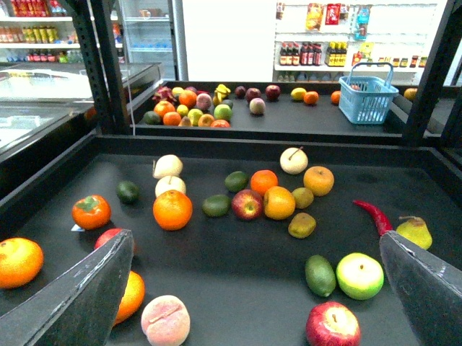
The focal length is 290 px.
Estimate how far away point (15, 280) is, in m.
0.543
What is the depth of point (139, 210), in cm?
78.4
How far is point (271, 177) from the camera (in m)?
0.816
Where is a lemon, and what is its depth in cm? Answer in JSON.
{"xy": [297, 94], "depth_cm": 170.6}
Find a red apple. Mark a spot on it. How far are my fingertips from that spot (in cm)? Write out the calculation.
Where the fingertips would meet: pixel (253, 241), depth ≈ 10.0 cm
Red apple: pixel (333, 324), depth ≈ 43.6 cm
Forward = object depth − fingertip depth = 43.6 − 10.0 = 33.6 cm
Right of the fingertips ≈ 14.9 cm
Down from the fingertips ≈ 20.5 cm
Total distance = √(forward² + right² + down²) = √(33.6² + 14.9² + 20.5²) = 42.1 cm
